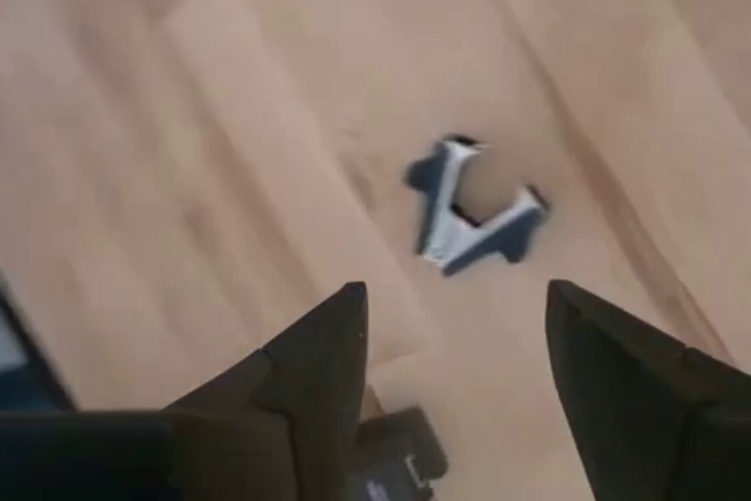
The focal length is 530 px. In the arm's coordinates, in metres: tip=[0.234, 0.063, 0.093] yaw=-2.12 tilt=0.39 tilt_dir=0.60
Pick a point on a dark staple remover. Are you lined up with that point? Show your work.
Dark staple remover: pixel (469, 222)
Where the gripper would land: (526, 221)
Gap right in the image ~ -0.023 m
Gap up in the image ~ -0.004 m
Image right, in the arm's axes = (cos(yaw), sin(yaw)) = (cos(-2.12), sin(-2.12)) = (-0.522, -0.853)
Image up, in the arm's axes = (-sin(yaw), cos(yaw)) = (0.853, -0.522)
Move = gap right * image right + gap up * image up = -0.023 * (-0.522, -0.853) + (-0.004) * (0.853, -0.522) = (0.009, 0.022) m
New position = tip + move = (0.234, 0.063) + (0.009, 0.022) = (0.243, 0.085) m
Distance to move = sqrt(0.009**2 + 0.022**2) = 0.024 m
Lined up (within 0.02 m)? 0.024 >= 0.02, so no
